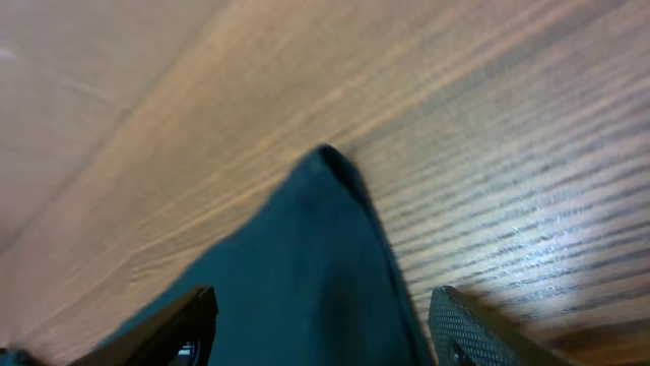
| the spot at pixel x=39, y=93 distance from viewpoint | 29.1 centimeters |
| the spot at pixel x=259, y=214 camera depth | 16.9 centimeters |
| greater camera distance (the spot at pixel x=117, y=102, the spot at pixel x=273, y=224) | The spot at pixel x=117, y=102 |
